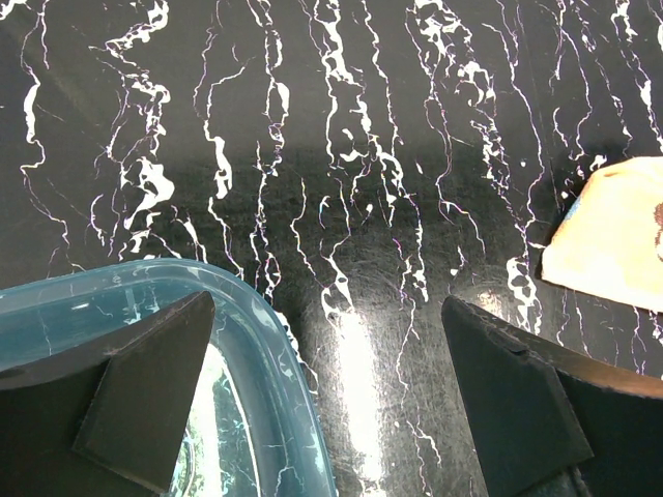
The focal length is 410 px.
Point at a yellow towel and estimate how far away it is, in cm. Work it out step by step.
Location: (604, 253)
Endpoints: (602, 169), (602, 296)
Apparent size = 296 - 169 = 127 px
Actual size ~ 11.4 cm
Depth = focal length * actual size / apparent size = 410 * 11.4 / 127 = 36.8 cm
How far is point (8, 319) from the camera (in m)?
0.238
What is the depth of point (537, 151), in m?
0.378
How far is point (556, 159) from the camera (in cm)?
37.9
